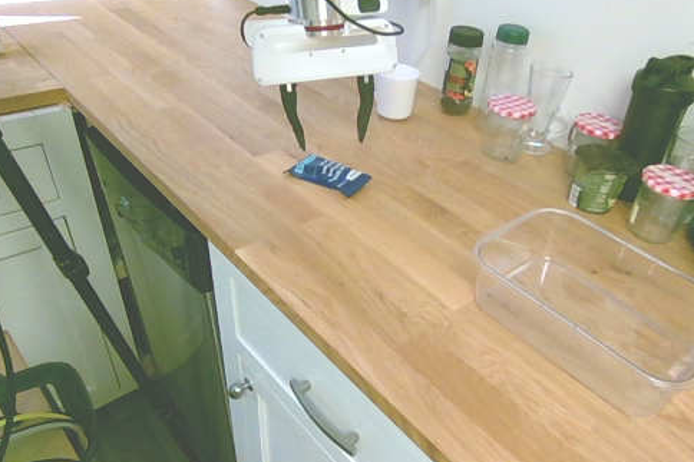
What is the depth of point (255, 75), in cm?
73.3
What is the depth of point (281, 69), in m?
0.74
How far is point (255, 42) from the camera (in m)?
0.71
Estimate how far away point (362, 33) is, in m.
0.75
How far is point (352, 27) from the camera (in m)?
0.73
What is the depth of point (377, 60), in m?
0.77
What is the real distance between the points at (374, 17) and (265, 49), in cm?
14.8
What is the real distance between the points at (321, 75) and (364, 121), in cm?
9.1
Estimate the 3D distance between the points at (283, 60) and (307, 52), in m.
0.03
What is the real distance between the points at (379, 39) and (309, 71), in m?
0.10
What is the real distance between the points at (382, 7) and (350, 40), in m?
0.06
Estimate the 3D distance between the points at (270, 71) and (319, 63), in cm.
6.5
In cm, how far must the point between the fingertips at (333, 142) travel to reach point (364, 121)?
5.7
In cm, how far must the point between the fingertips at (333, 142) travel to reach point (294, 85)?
10.2
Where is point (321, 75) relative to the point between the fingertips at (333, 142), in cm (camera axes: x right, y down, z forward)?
-0.8, -7.8, -6.6
